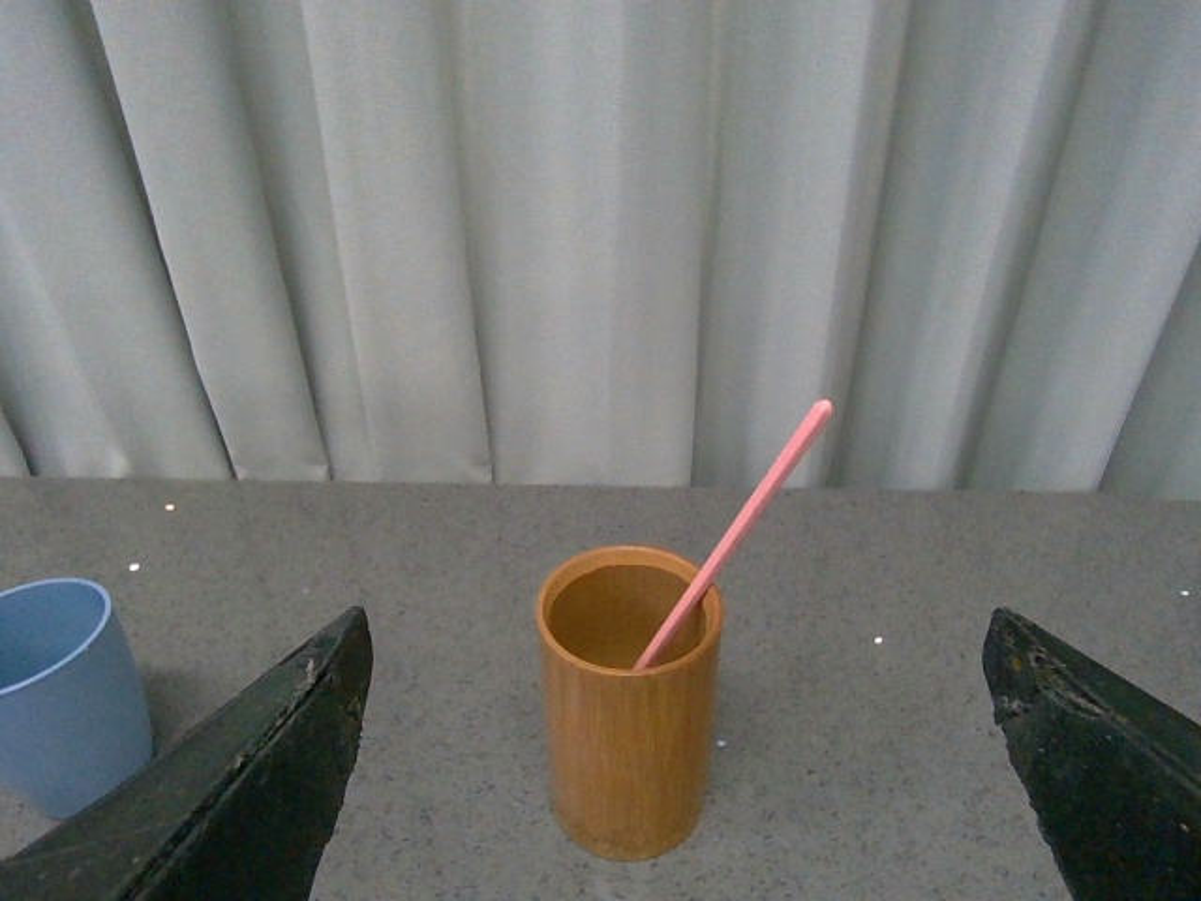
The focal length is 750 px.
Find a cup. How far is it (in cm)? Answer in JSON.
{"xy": [627, 733], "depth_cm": 30.8}
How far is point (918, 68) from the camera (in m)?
0.507
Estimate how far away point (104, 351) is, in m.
0.580
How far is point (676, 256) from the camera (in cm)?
54.2
